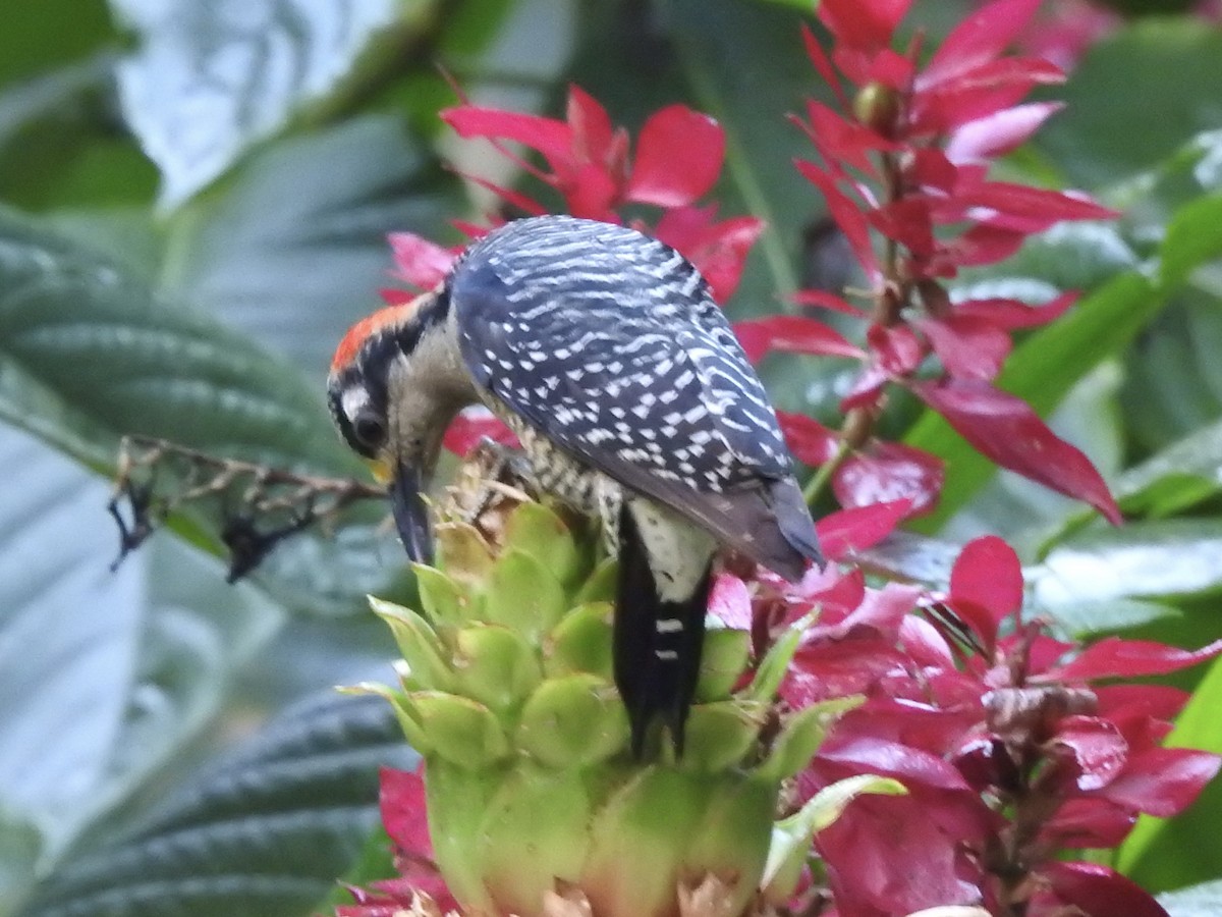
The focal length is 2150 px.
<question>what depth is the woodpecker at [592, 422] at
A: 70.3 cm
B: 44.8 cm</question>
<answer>B</answer>
